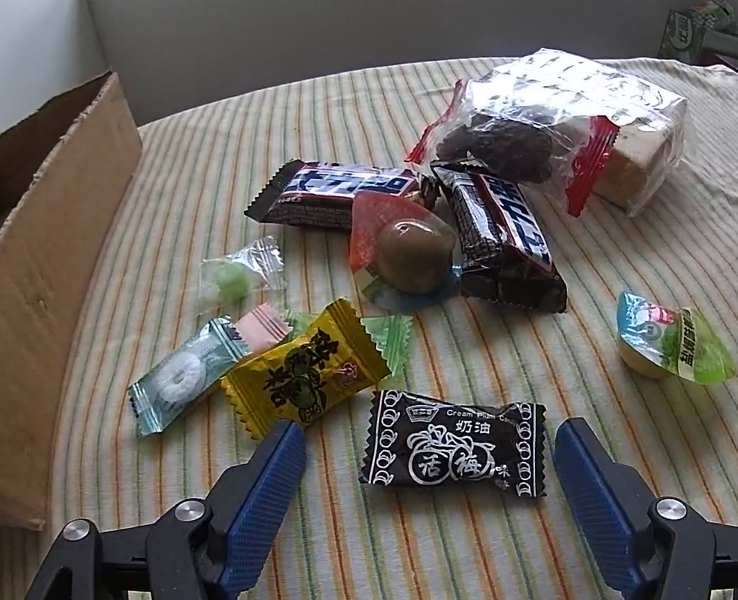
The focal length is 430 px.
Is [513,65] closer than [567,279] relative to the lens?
No

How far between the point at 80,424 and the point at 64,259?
0.072 metres

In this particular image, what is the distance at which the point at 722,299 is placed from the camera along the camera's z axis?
13.4cm

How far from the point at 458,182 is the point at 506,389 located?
0.085 meters

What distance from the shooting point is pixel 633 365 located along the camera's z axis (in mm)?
118

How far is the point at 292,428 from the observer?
0.108m

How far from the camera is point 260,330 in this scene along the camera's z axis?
146 mm

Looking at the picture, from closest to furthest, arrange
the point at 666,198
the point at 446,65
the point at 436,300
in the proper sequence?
the point at 436,300, the point at 666,198, the point at 446,65

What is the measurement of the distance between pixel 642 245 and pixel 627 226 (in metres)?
0.013

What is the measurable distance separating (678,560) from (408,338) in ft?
0.338

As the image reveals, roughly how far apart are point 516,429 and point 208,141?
0.241 meters

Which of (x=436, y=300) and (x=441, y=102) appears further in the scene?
(x=441, y=102)

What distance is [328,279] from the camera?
0.540 ft

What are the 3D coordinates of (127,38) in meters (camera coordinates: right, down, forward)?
(-0.420, -0.428, 0.528)

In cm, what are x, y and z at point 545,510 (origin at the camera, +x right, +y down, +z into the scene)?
(4.7, 5.8, 10.0)

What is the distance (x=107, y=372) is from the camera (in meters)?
0.146

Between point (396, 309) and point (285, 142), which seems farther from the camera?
point (285, 142)

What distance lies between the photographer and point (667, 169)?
0.163 m

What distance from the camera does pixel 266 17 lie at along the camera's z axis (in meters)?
0.567

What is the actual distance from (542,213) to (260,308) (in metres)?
0.126

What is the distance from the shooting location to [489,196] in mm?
157

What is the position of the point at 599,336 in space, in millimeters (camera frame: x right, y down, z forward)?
(79, 12, 132)

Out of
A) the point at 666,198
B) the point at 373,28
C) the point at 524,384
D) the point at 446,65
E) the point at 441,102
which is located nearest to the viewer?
the point at 524,384
